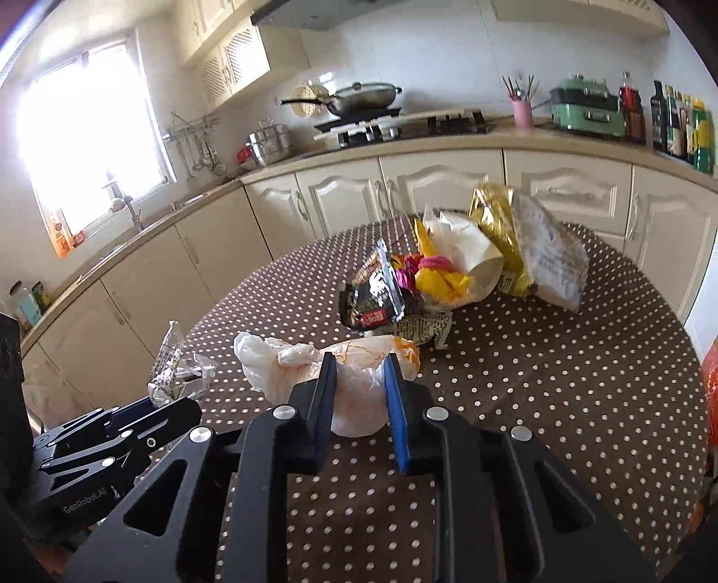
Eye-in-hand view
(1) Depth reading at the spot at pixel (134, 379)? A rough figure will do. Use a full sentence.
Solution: The spot at pixel (134, 379) lies at roughly 0.90 meters from the camera.
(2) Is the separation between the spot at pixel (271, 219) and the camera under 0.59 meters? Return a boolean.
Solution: false
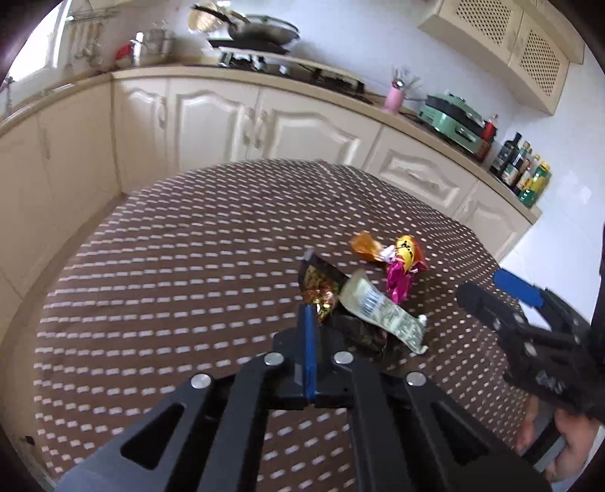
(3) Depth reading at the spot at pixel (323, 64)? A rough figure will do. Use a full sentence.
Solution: The spot at pixel (323, 64) lies at roughly 0.90 meters from the camera.
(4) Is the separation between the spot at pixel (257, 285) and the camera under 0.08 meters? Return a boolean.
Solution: false
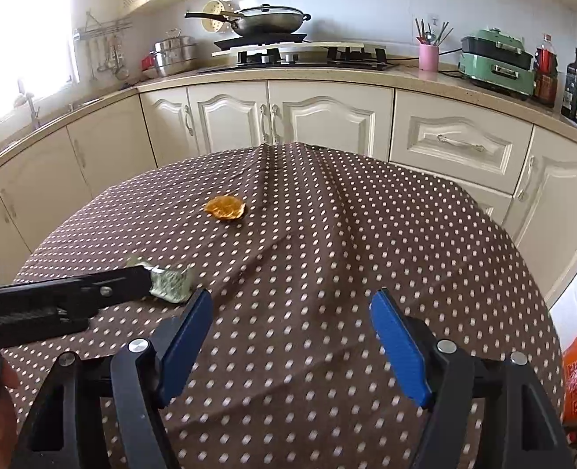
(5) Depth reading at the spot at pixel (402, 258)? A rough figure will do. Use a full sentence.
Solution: The spot at pixel (402, 258) lies at roughly 0.21 meters from the camera.
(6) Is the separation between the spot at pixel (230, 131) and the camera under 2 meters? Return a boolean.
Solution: true
